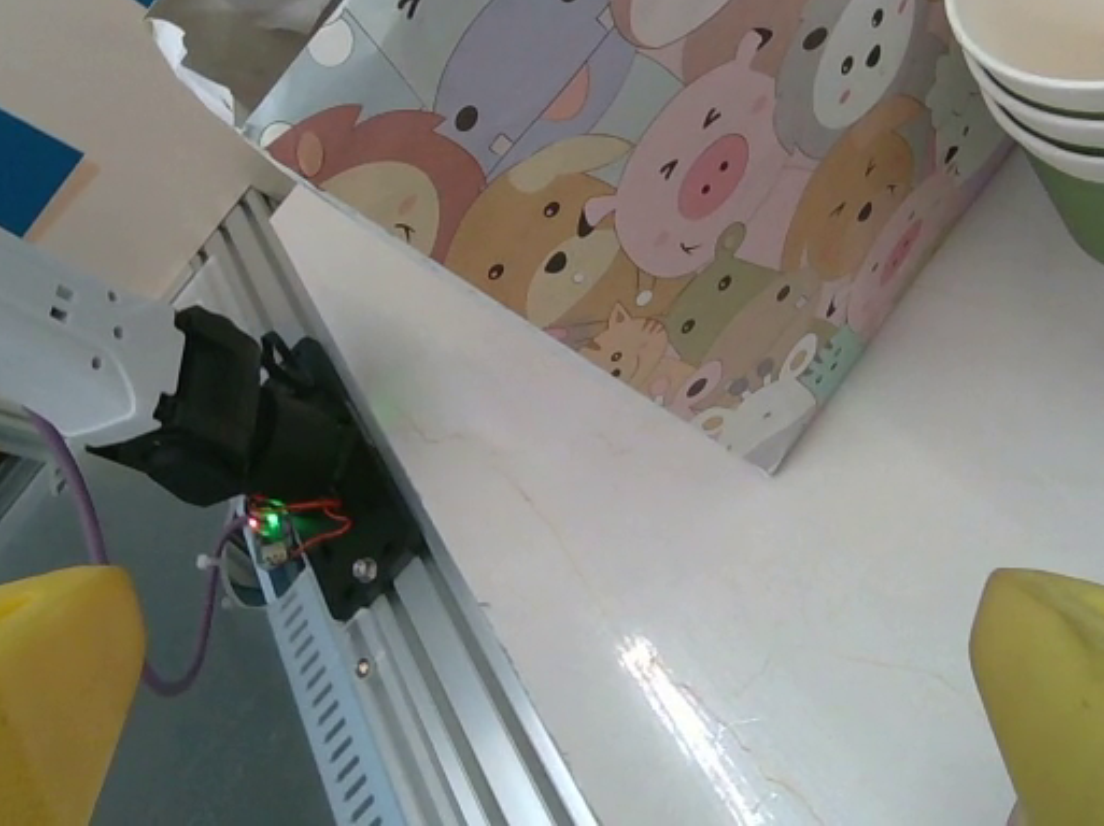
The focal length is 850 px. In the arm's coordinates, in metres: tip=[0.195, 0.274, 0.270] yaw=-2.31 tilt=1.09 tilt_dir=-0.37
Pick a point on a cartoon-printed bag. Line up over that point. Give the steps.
Cartoon-printed bag: pixel (646, 82)
Where the gripper would land: (994, 723)
Offset right in the picture ≈ -0.014 m
Offset up in the picture ≈ 0.135 m
Picture right, in the arm's axes = (cos(yaw), sin(yaw)) = (cos(-2.31), sin(-2.31)) = (-0.674, -0.739)
Picture up, in the arm's axes = (-sin(yaw), cos(yaw)) = (0.739, -0.674)
Move = offset right × picture right + offset up × picture up = -0.014 × (-0.674, -0.739) + 0.135 × (0.739, -0.674) = (0.109, -0.081) m
New position = tip + move = (0.195, 0.274) + (0.109, -0.081) = (0.304, 0.193) m
Length of the move = √(0.109² + (-0.081)²) = 0.136 m
Lined up to begin with (within 0.02 m)? 0.136 ≥ 0.02, so no
